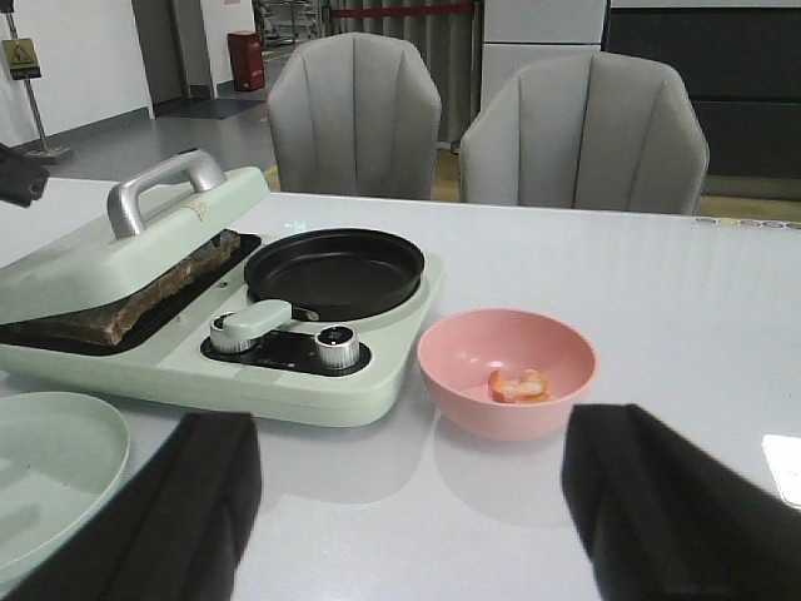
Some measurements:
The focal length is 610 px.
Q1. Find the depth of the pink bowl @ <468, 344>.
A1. 20.0 in

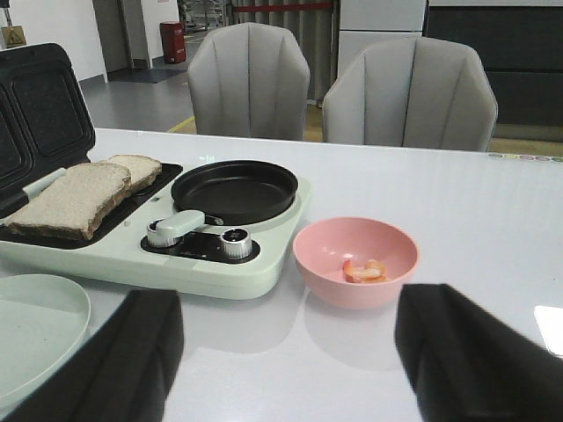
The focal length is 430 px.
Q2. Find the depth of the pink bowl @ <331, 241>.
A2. 20.2 in

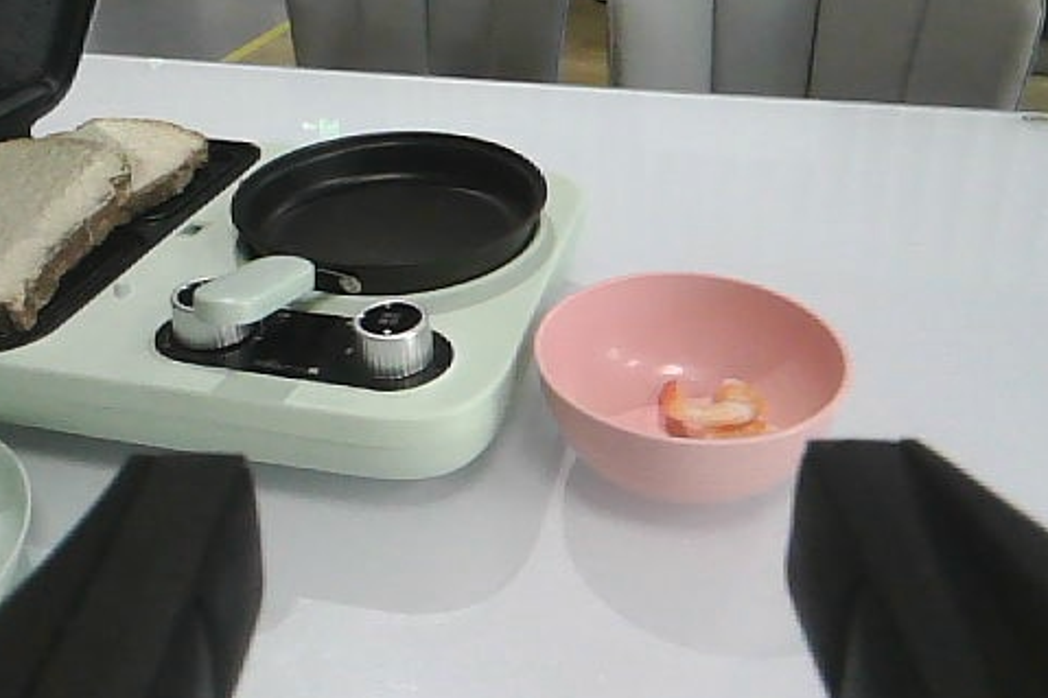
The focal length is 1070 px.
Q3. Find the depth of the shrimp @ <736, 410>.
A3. 18.6 in

